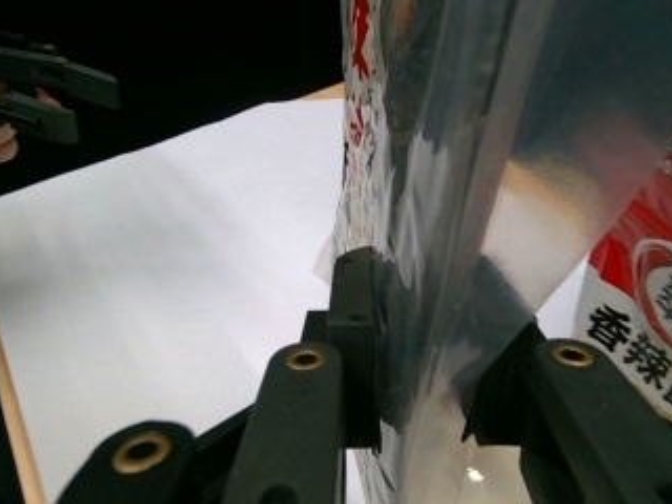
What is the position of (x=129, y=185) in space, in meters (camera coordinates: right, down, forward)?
(-0.245, -0.079, 0.562)

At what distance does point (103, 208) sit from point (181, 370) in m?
0.251

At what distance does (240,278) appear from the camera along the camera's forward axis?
1.473ft

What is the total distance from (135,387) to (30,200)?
1.025 ft

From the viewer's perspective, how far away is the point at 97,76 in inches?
14.10

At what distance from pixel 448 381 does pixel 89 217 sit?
21.27 inches

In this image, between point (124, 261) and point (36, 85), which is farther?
point (124, 261)

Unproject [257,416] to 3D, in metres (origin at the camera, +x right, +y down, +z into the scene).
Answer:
(-0.010, 0.022, 0.061)

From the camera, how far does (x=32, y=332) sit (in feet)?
1.374

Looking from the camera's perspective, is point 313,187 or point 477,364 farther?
point 313,187

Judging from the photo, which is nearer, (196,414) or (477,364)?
(477,364)

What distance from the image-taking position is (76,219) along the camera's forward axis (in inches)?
20.61

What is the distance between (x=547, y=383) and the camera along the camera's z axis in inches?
2.57

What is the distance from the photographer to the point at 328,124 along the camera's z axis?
0.645m

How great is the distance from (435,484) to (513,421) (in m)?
0.023

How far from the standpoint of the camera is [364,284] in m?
0.090

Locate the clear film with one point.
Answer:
(473, 158)

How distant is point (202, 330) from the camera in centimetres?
40.9
